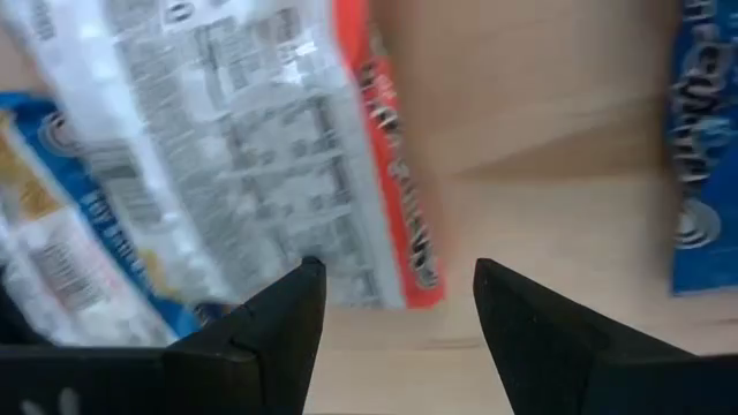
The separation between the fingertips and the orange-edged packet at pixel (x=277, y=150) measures 0.05 meters.
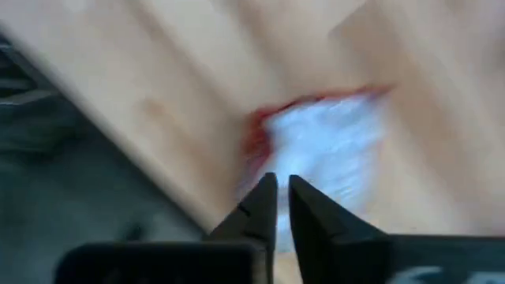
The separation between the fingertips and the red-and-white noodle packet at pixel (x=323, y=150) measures 0.10 meters.
